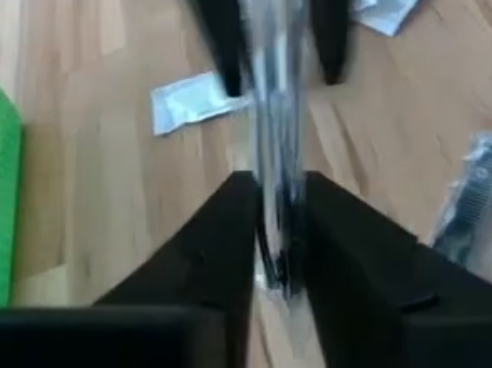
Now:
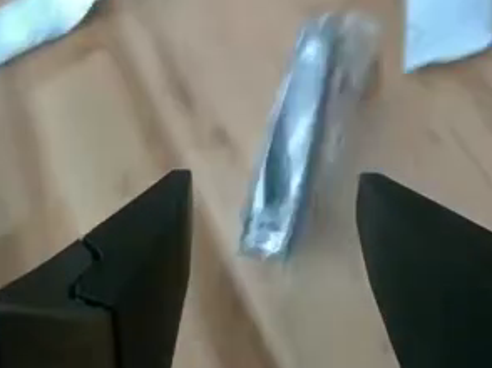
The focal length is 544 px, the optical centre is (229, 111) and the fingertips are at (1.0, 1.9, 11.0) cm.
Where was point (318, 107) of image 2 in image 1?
[485, 216]
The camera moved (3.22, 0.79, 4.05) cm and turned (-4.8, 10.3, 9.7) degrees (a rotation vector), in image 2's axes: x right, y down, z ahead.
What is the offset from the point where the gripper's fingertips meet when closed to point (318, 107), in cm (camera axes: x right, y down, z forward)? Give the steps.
Match in image 1: (485, 216)
Lens distortion: small
Without the rotation = (485, 216) rotated by (4.8, -10.3, -9.7) degrees = (381, 131)
Shift in x = 381 - 318 = 63 px
Pixels from centre = 381 - 229 = 152 px
Depth = (focal length * move right - pixels from centre * move ahead) / shift = (544 * 3.22 - 152 * 4.05) / 63 = (1751.68 - 615.6) / 63 = 1136.08 / 63 = 18.0 cm
Right of the camera = (x - centre x) * depth / focal length = (318 - 229) * 18.0 / 544 = 2.9 cm
Down from the camera = (y - centre y) * depth / focal length = (107 - 111) * 18.0 / 544 = -0.1 cm
From the fingertips = (right, down, depth) - fingertips = (2.9, -0.1, 18.0) - (1.0, 1.9, 11.0) = (1.9, -2.0, 7.0) cm
Is that point where the fingertips would close? no
